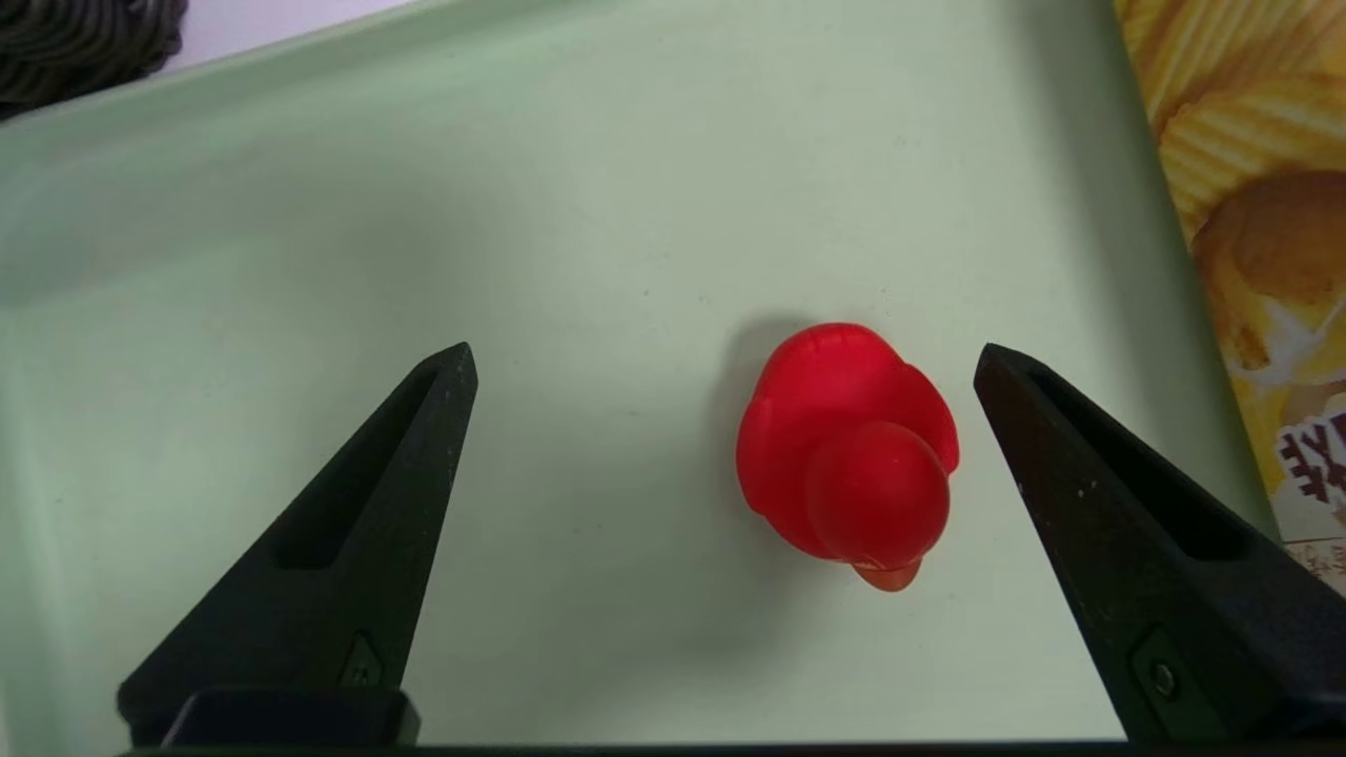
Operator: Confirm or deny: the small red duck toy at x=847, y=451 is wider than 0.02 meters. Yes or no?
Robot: yes
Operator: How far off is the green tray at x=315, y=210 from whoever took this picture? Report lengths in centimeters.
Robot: about 17.2 centimeters
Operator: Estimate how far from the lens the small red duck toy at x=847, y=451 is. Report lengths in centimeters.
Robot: about 12.5 centimeters
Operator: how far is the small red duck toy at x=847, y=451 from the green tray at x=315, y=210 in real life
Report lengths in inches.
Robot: about 5.7 inches
